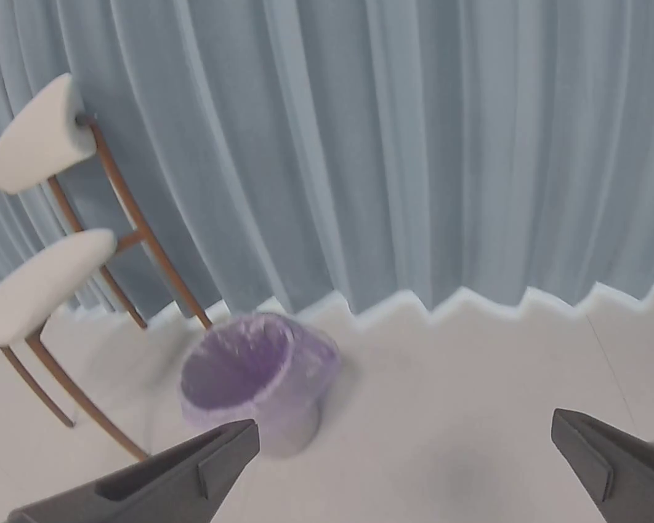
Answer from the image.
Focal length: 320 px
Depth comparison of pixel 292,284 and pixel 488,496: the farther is pixel 292,284.
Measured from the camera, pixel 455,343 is 71.9 cm away.
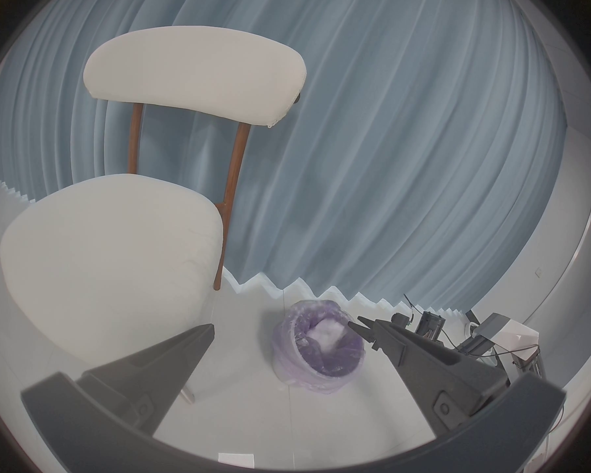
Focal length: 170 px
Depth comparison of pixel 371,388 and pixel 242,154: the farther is pixel 371,388.
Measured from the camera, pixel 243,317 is 61.7 cm away.
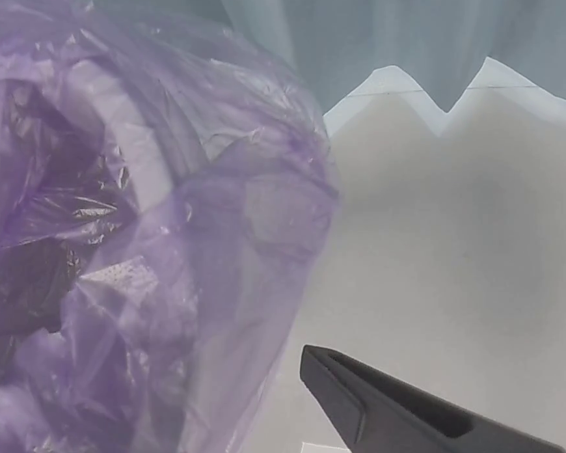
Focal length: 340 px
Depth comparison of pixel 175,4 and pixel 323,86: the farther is pixel 323,86.
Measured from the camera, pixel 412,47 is 46.1 cm away.
